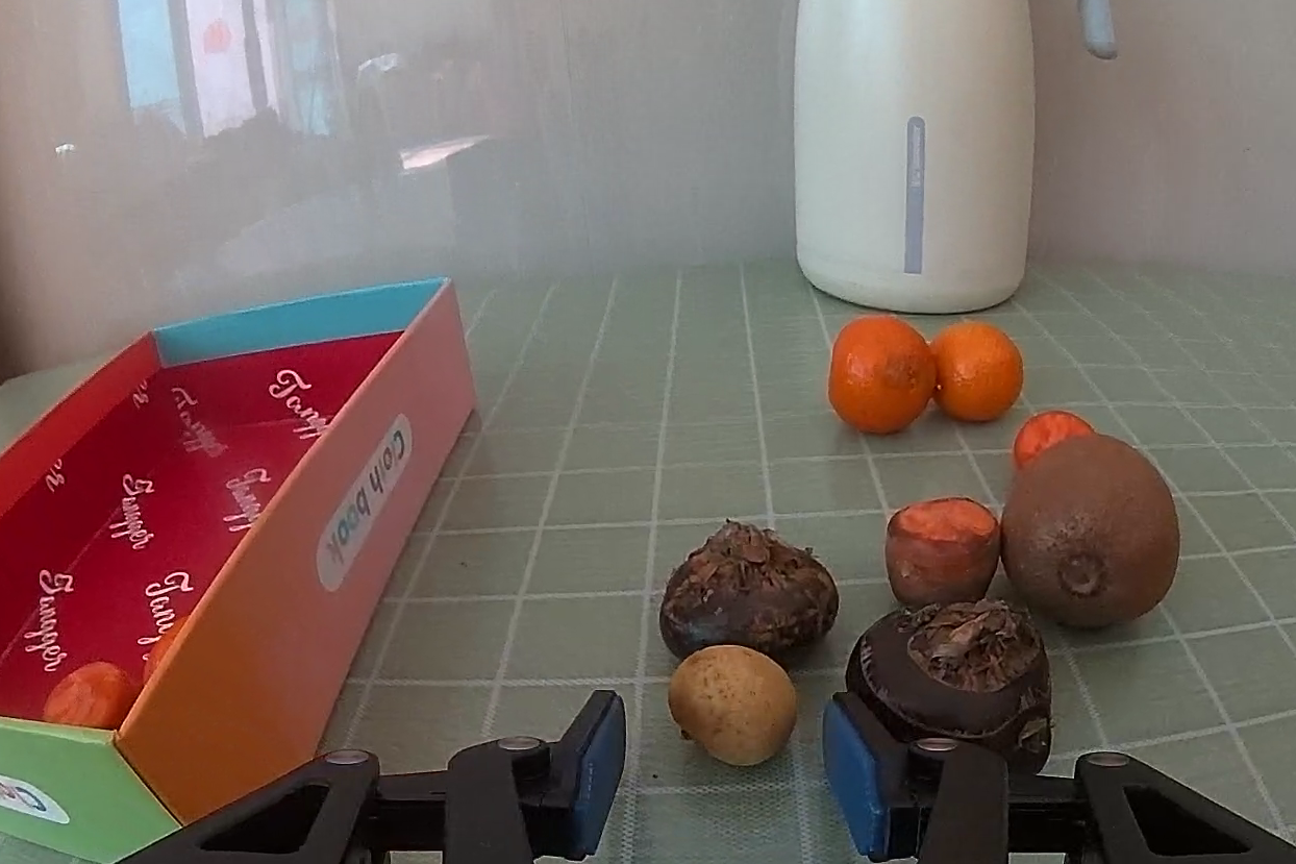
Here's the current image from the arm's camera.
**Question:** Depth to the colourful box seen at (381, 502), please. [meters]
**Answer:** 0.22 meters from the camera.

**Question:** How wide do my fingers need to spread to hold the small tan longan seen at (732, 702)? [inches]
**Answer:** 1 inch, roughly.

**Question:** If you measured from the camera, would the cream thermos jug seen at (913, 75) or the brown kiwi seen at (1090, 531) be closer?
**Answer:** It's the brown kiwi.

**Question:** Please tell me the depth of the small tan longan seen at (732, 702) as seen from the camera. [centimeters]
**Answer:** That's 15 centimeters.

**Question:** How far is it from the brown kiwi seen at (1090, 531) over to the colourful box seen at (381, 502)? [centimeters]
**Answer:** It comes to 19 centimeters.

